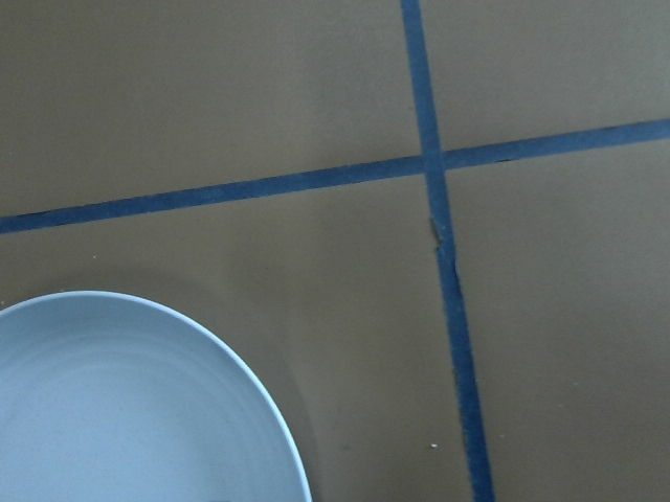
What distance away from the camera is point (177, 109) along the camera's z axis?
10.10 inches

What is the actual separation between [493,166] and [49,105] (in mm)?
240

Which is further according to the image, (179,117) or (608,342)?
(179,117)

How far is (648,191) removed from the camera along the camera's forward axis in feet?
0.72

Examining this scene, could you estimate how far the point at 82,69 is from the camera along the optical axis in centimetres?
26.7

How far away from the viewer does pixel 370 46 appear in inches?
9.68

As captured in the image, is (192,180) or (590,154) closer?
(590,154)

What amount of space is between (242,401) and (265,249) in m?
0.07

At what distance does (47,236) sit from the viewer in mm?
258

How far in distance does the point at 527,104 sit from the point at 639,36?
61mm

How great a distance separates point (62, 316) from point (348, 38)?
0.20m

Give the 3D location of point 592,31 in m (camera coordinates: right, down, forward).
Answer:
(0.123, -0.105, 0.232)

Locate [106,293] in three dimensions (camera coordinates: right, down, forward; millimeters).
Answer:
(-108, 21, 228)

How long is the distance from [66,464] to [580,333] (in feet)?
0.83

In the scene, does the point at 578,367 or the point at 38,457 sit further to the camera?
the point at 38,457

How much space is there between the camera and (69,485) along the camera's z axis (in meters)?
0.24

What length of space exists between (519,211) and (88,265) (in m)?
0.22

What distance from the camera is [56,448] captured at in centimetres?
23.9

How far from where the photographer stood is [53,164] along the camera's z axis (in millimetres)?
262

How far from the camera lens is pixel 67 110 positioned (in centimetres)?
26.5

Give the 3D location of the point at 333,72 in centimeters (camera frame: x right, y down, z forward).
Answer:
(-0.1, -9.0, 24.7)
